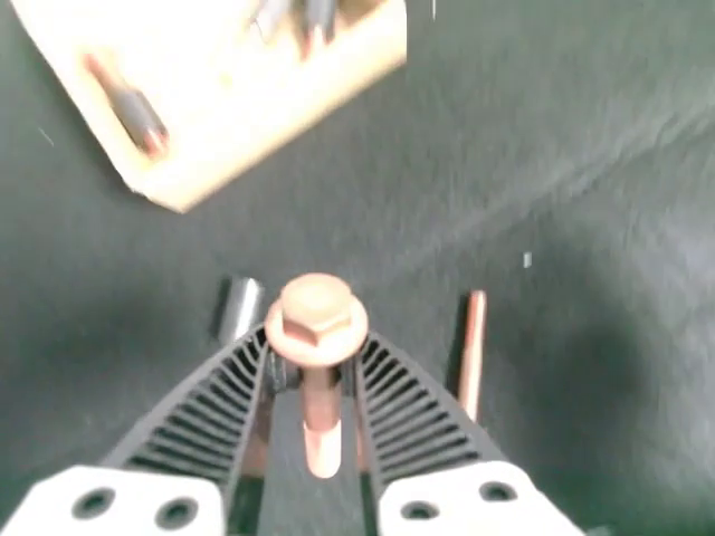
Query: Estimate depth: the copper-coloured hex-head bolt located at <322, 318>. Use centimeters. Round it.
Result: About 10 cm.
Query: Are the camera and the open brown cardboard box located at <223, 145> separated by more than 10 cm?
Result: Yes.
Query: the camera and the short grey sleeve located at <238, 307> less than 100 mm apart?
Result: No.
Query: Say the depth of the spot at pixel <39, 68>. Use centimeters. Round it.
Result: About 29 cm.
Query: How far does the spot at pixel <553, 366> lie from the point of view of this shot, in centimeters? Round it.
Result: About 25 cm.
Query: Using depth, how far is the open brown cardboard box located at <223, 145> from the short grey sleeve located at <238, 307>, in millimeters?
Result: About 81 mm.
